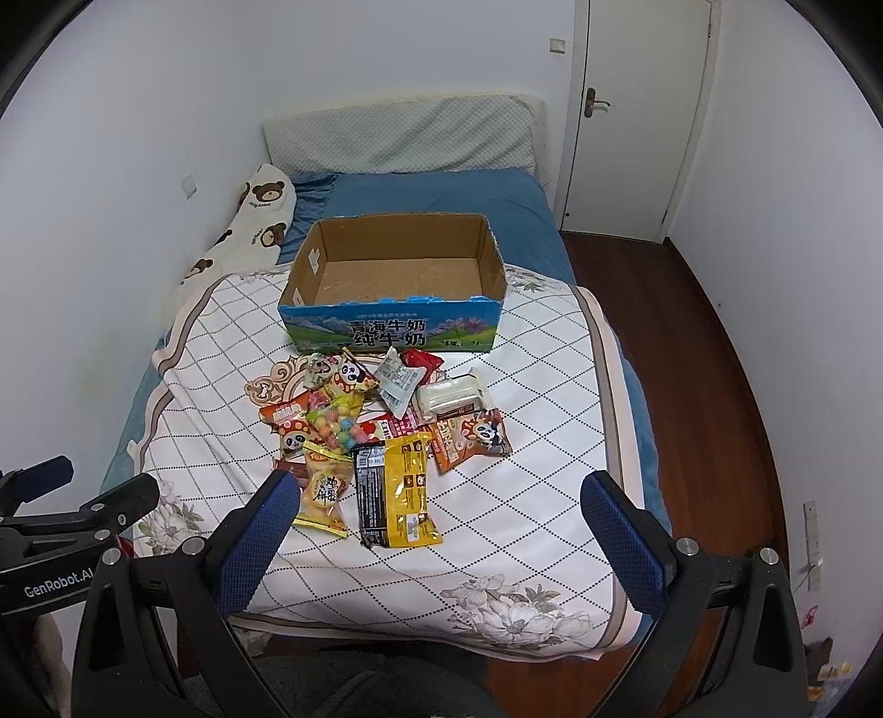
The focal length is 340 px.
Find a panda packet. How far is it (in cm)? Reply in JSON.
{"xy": [461, 437], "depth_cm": 45.1}
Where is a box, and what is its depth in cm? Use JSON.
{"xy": [372, 283], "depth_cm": 61.5}
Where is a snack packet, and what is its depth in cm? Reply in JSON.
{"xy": [391, 469], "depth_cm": 43.9}
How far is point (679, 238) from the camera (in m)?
1.656
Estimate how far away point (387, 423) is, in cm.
49.1
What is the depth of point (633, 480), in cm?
40.7
